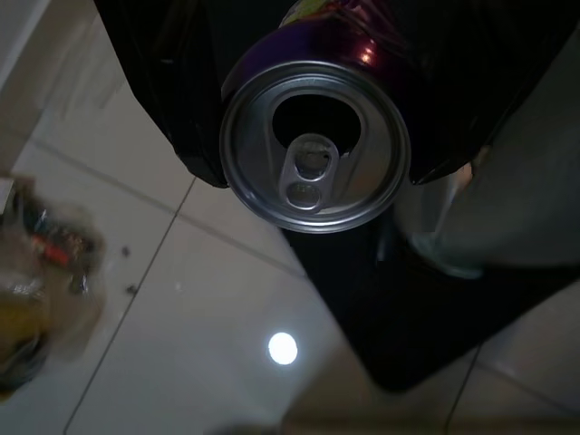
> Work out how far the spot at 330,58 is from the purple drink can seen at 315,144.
0.7 inches.
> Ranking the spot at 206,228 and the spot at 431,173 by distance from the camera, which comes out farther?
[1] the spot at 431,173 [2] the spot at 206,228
2
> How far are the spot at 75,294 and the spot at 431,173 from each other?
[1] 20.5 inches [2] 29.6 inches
2
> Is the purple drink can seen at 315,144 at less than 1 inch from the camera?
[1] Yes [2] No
2
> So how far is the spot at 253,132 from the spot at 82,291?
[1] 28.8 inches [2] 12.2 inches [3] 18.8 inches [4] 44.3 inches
1
